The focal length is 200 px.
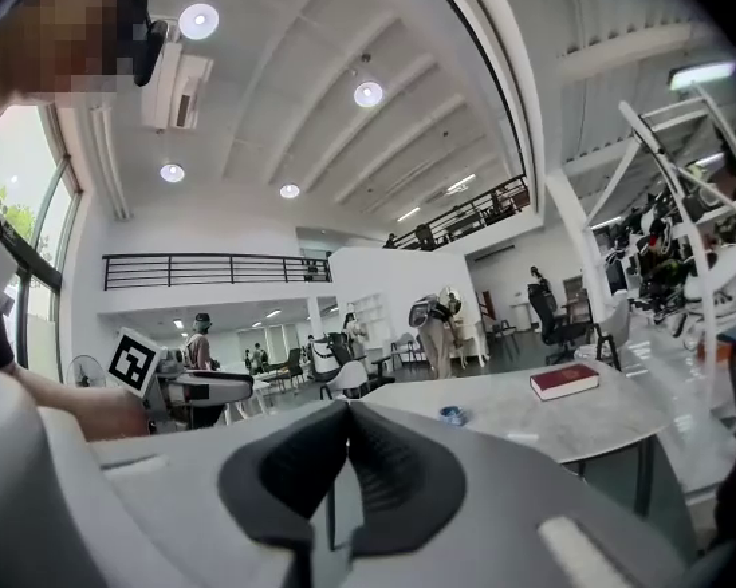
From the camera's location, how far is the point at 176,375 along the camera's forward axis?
0.609ft

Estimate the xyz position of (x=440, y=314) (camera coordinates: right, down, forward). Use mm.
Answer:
(1162, 316, 3165)

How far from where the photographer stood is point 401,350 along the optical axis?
4.689 meters

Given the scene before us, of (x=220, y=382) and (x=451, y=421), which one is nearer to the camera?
(x=220, y=382)

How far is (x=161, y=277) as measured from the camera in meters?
3.426

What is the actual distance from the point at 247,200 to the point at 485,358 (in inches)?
304.61

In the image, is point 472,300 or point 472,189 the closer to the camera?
point 472,300

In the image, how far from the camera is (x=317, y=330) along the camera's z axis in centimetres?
595.6

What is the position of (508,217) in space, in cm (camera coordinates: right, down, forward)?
(356.3, -192.2, 446.3)

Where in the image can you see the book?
(566, 383)

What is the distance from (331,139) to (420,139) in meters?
2.898

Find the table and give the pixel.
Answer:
(550, 429)

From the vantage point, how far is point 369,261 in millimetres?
5510

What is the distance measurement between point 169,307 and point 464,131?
395.45 inches

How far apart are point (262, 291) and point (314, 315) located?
1.733 metres

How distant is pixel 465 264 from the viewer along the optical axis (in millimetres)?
3977

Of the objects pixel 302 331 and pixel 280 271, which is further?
pixel 302 331

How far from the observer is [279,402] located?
3743 mm

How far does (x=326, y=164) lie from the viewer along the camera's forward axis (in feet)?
19.248
